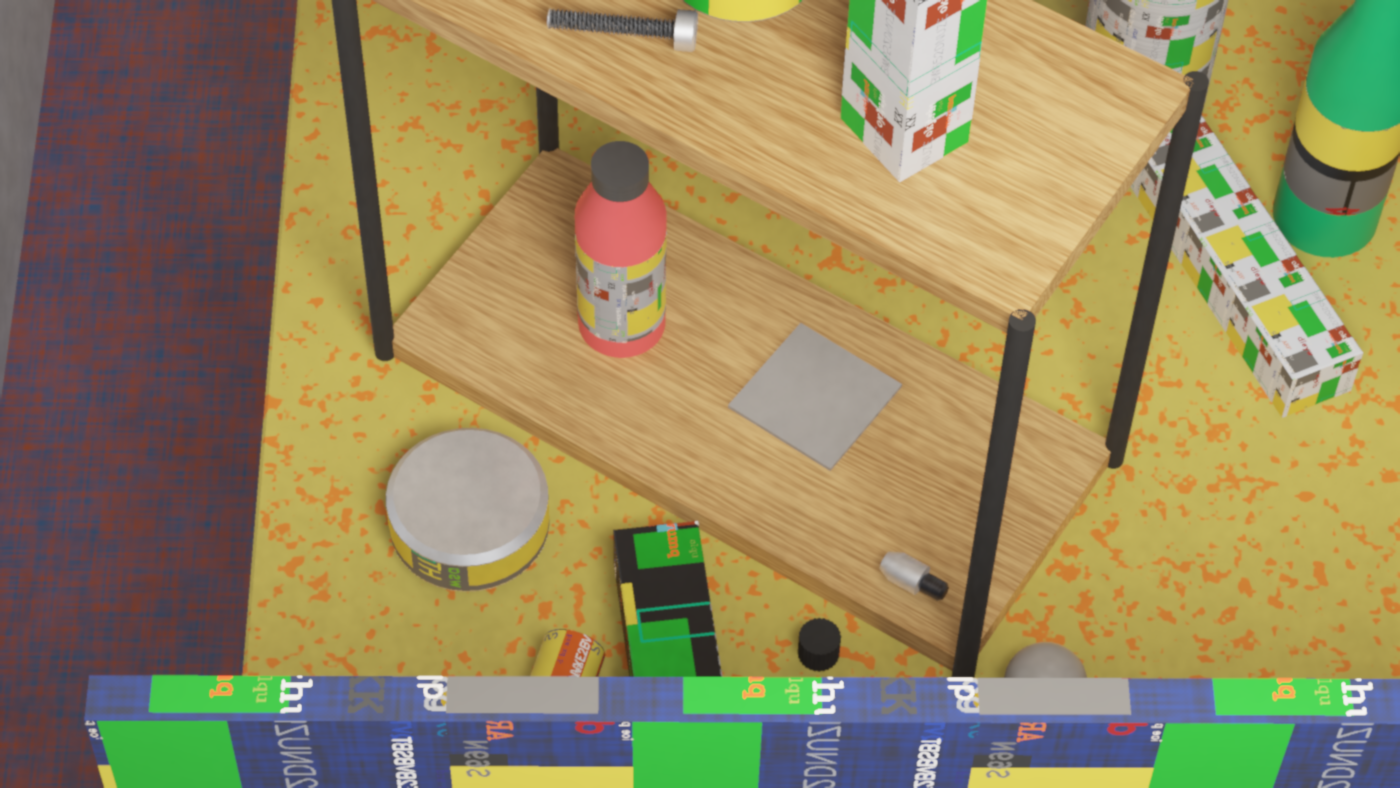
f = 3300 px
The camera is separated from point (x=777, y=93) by 1.5 meters.
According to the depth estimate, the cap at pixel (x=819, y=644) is 1.7 meters from the camera.
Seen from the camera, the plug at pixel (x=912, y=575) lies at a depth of 1.7 meters.
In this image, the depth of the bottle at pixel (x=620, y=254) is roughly 1.7 meters.
